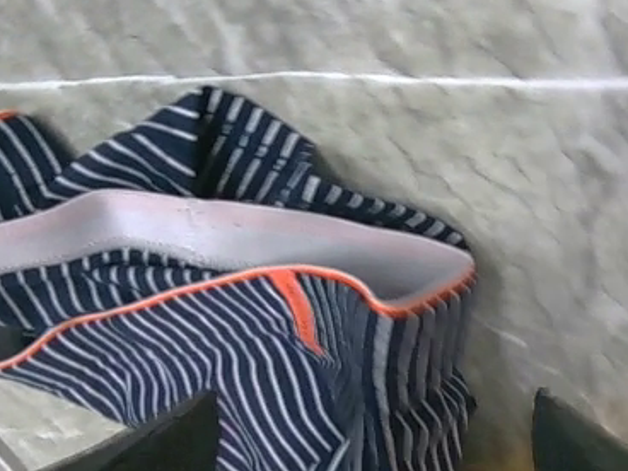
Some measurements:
Along the line the hand is pointing, how far ahead of the fingertips does the fabric located at (239, 340) lie? Answer in a sentence. -> For the fingertips to be even with the fabric located at (239, 340), the arm must advance 0.055 meters.
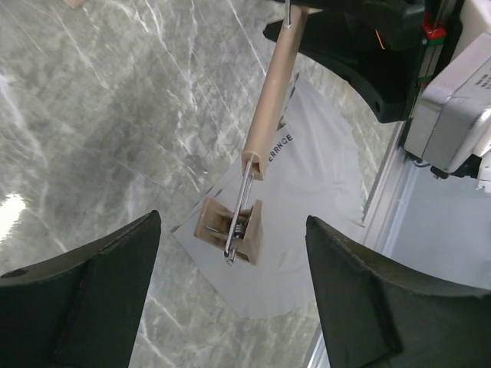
Along the line the hand is pointing, how far ahead of the fingertips does the beige clip located at (215, 216) lie? Answer in a sentence. -> For the fingertips to be even with the beige clip located at (215, 216), the arm must advance 0.007 meters.
